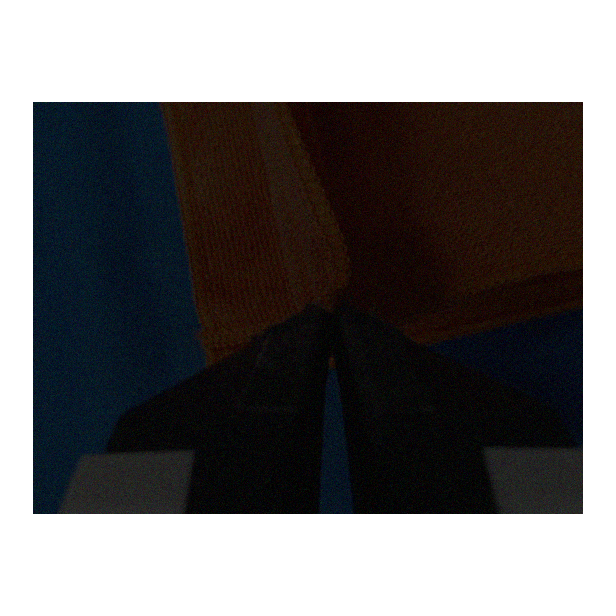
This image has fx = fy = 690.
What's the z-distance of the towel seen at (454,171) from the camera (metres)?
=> 0.176 m
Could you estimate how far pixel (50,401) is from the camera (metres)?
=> 0.225 m
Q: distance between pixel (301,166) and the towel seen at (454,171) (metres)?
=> 0.042 m
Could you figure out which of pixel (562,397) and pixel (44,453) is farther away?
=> pixel (44,453)
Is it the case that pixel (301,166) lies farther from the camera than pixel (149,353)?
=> no
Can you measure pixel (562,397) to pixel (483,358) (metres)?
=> 0.024 m
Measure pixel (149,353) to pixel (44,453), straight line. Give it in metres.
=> 0.047 m
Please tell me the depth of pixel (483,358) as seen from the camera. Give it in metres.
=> 0.194 m
